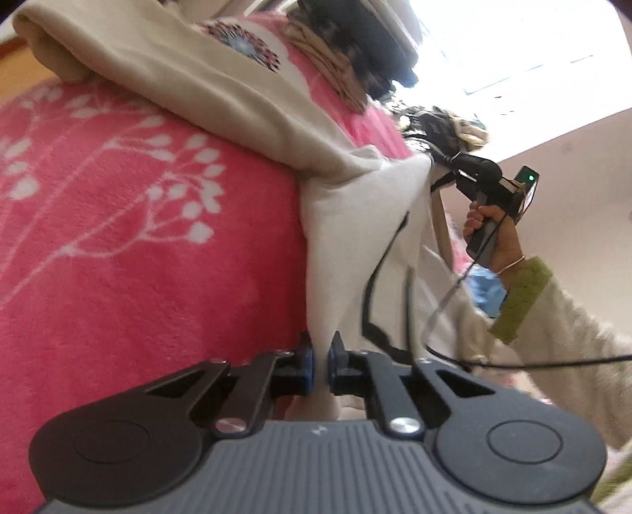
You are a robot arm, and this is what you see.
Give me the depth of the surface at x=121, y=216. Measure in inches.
4.1
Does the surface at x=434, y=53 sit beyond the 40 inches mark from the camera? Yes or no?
yes
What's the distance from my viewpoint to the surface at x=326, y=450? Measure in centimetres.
5.3
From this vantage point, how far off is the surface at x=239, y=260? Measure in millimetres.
152
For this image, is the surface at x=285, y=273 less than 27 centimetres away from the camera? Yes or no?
yes
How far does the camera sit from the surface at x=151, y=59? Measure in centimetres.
11.7
